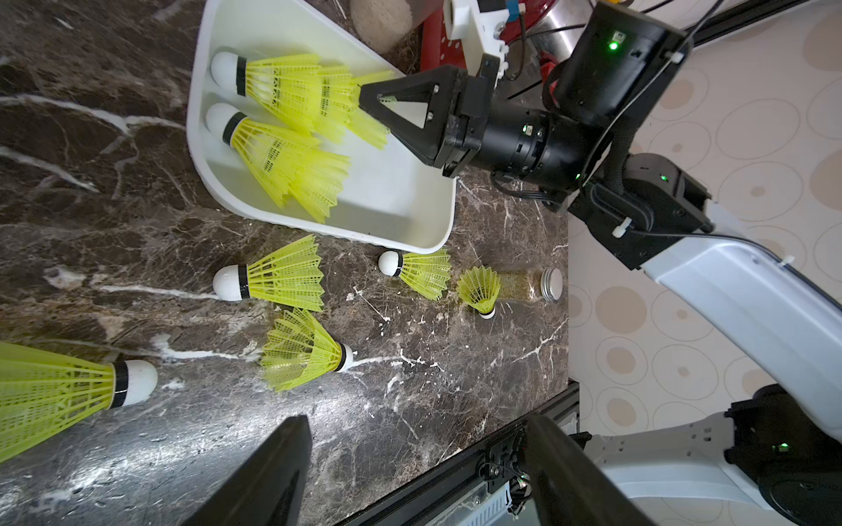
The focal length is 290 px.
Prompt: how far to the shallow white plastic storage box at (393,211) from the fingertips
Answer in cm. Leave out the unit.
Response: 28.7

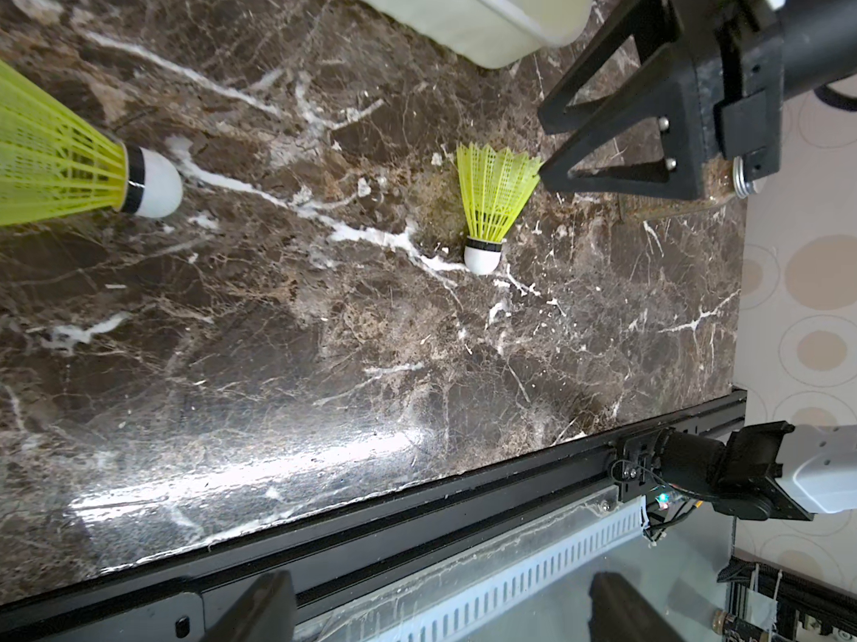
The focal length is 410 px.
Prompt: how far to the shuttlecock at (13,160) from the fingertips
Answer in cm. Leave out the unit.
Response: 18.2

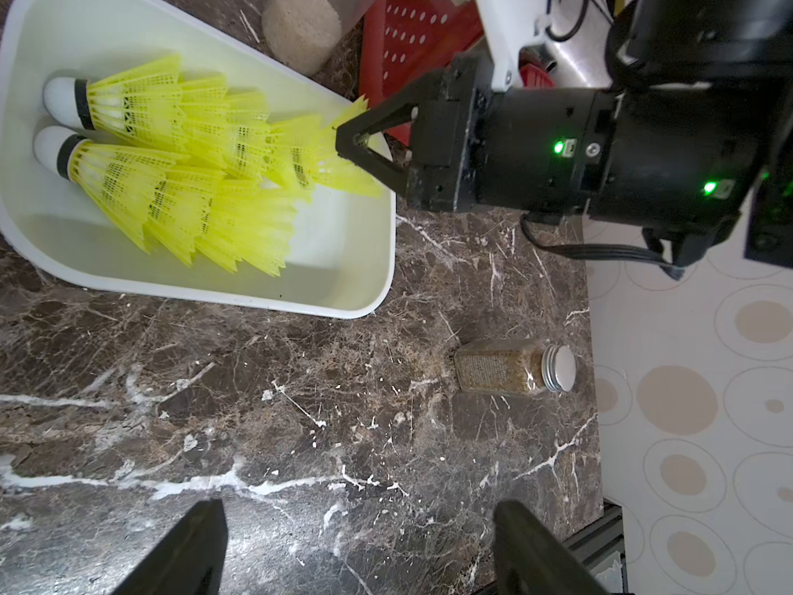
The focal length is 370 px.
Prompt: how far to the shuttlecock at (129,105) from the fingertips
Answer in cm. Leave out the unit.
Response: 25.3

